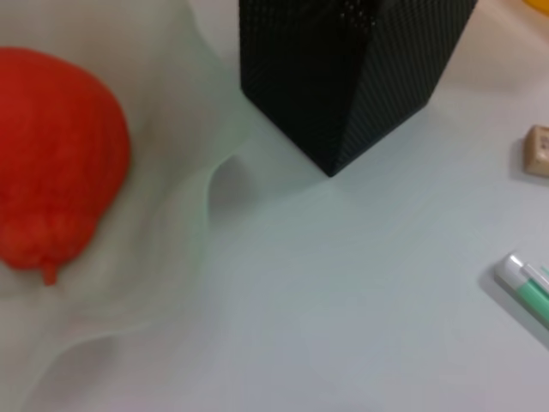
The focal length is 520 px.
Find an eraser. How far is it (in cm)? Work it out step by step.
Position in the image: (539, 150)
Edges: (535, 125), (535, 175)
Apparent size = 175 - 125 = 50 px
Real size: about 2.5 cm
Depth = focal length * real size / apparent size = 520 * 2.5 / 50 = 26.0 cm
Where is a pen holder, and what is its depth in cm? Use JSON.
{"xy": [352, 69], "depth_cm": 19.3}
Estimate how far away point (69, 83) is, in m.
0.207
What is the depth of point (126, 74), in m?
0.251
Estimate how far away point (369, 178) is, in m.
0.258
